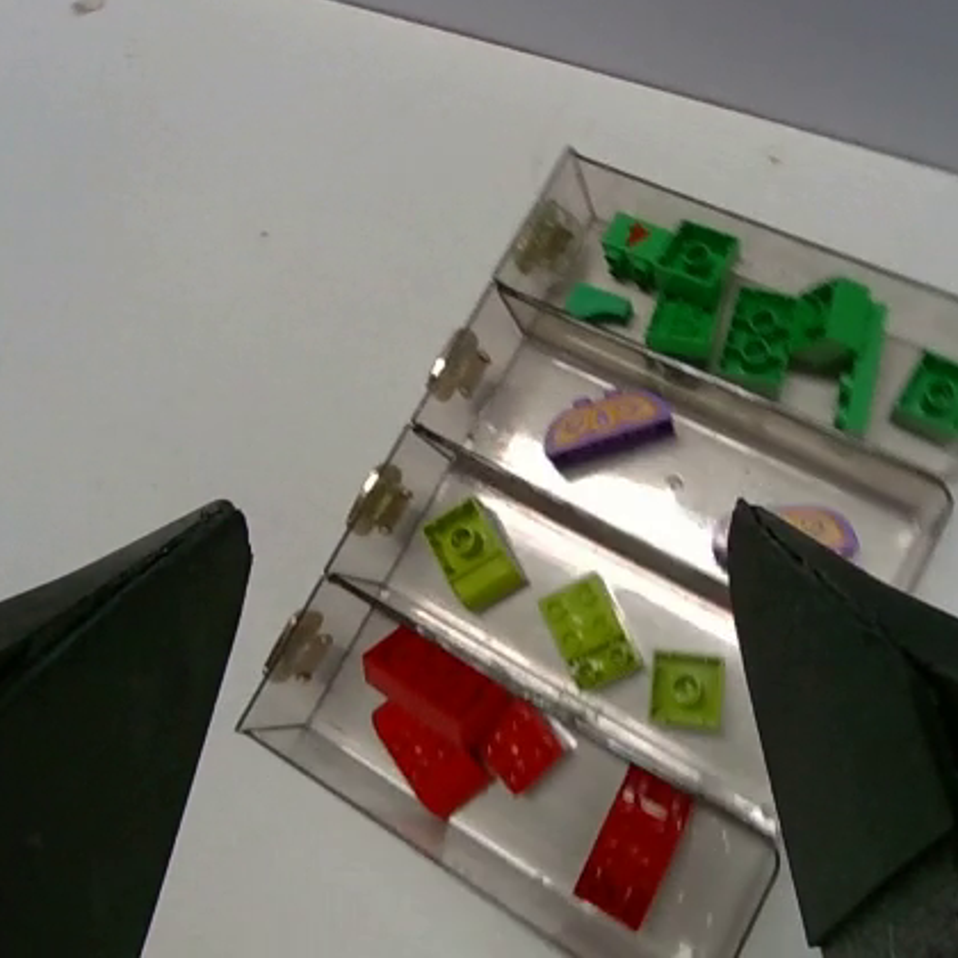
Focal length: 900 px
- What width must the gripper clear to close on the small green brick at [835, 309]?
- 33 mm
- Any idea how far the purple lego at [623, 420] is from the small dark green lego at [938, 404]?
- 144 mm
- depth of the purple lego at [623, 420]
- 429 mm
